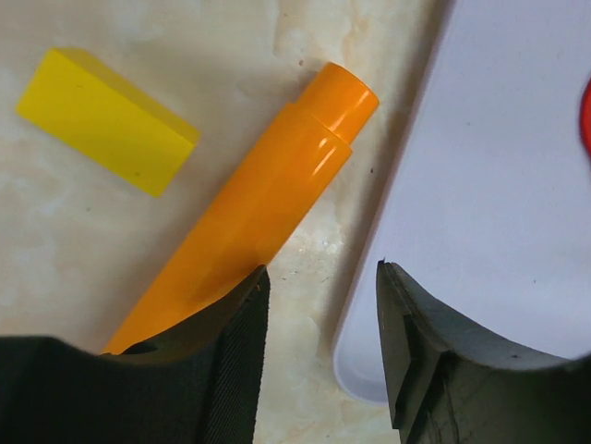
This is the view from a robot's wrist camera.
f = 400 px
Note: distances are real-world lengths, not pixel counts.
The straight-line distance between the spot at pixel (326, 407) and the spot at pixel (273, 73) is 18.0 cm.
Along the camera's viewing axis, the spot at pixel (51, 23) is 14.5 cm out.
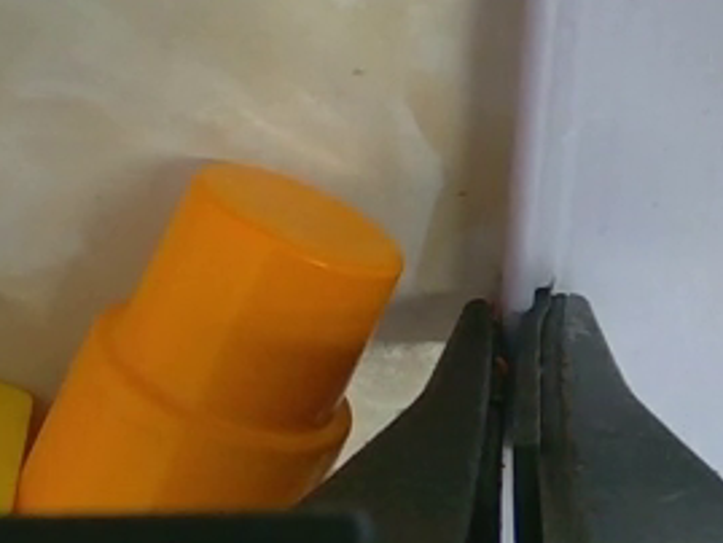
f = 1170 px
The straight-line distance between the spot at pixel (202, 474) and the spot at pixel (692, 469) is 5.4 cm.
Along the camera's viewing axis, the spot at pixel (546, 224) is 14.9 cm out.
